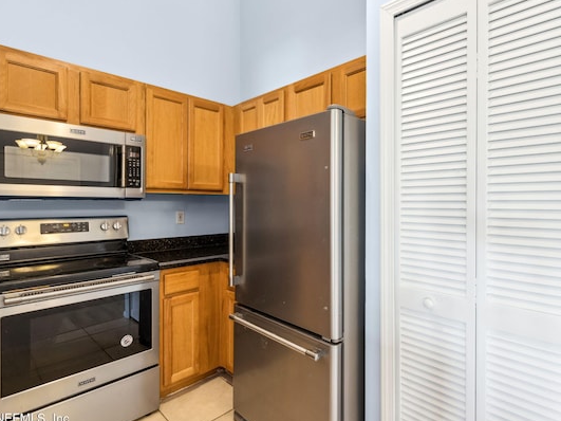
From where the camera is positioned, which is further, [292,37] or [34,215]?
[292,37]

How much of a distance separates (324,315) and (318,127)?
84 centimetres

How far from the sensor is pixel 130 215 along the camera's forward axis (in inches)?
96.9

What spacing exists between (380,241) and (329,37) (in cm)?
161

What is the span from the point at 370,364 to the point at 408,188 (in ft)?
2.62

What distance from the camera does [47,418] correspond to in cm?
163

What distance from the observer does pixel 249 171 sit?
70.1 inches

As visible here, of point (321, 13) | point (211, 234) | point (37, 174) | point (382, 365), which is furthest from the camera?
point (211, 234)

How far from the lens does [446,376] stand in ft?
3.68

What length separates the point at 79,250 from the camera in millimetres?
2167

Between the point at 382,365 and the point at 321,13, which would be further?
the point at 321,13

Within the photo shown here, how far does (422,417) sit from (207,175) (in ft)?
6.93

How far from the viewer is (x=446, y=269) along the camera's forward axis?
112 centimetres

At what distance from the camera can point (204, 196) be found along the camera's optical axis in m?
2.89

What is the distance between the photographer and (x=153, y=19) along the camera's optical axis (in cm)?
253

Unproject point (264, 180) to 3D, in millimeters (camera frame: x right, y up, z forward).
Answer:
(-82, 160, 1683)

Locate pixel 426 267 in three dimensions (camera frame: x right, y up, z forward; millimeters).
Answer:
(557, -215, 1177)

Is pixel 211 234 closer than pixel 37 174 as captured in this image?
No

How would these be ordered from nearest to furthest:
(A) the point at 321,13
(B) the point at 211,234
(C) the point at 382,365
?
(C) the point at 382,365
(A) the point at 321,13
(B) the point at 211,234

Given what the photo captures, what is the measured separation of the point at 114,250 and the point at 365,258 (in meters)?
1.82

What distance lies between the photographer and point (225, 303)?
231 centimetres

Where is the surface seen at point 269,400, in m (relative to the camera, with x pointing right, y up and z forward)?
(-0.05, -1.01, 1.67)

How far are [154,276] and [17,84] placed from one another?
1325mm
